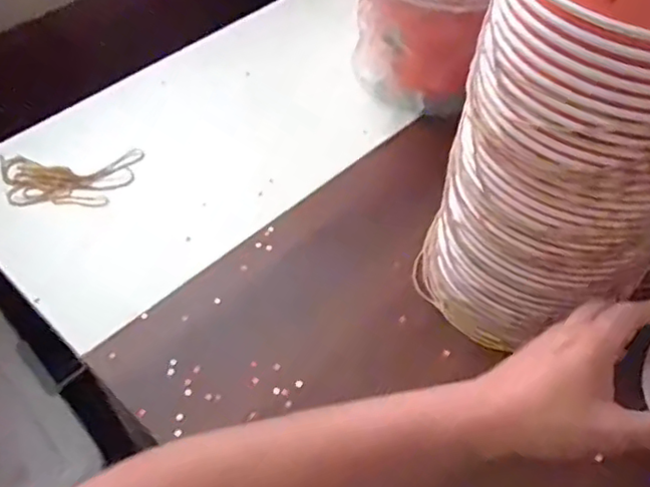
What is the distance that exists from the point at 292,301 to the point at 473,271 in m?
0.157

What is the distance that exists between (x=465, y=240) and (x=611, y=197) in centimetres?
12.4

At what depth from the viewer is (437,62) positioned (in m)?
0.640

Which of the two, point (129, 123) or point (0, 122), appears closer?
point (129, 123)

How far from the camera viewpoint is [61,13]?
0.993 meters

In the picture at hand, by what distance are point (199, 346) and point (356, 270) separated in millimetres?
157

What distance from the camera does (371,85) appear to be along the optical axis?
2.287 ft

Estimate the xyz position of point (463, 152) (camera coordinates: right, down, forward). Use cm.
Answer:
(9.8, -6.3, 45.2)

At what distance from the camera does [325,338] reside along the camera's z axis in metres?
0.521

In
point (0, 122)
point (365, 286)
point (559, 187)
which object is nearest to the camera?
point (559, 187)

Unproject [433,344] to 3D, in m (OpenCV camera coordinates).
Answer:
(0.090, 0.084, 0.519)

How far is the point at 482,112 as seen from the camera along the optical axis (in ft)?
1.361

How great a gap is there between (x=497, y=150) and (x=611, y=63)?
3.80 inches

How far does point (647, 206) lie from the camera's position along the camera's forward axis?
0.383 meters

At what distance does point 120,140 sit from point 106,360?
1.093 ft

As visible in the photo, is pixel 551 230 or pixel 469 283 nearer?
pixel 551 230

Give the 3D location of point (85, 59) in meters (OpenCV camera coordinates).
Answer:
(-0.391, -0.298, 1.046)

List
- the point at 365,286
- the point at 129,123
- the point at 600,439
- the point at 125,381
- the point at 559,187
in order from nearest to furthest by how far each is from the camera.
1. the point at 600,439
2. the point at 559,187
3. the point at 125,381
4. the point at 365,286
5. the point at 129,123

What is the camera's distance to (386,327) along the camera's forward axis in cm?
52.9

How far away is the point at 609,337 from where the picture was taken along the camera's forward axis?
36.1 cm

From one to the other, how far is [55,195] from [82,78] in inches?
20.25

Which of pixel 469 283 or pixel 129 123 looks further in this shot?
pixel 129 123

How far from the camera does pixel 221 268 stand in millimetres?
572
